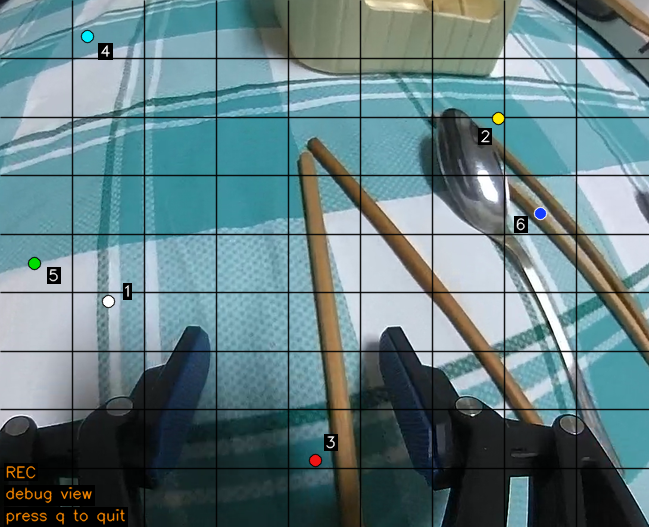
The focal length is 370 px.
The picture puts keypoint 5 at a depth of 12.7 centimeters.
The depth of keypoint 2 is 20.5 centimeters.
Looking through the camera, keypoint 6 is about 16.6 centimeters away.
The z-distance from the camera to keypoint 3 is 10.9 centimeters.
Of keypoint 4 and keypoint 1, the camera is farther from keypoint 4.
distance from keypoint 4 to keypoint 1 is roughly 25.2 centimeters
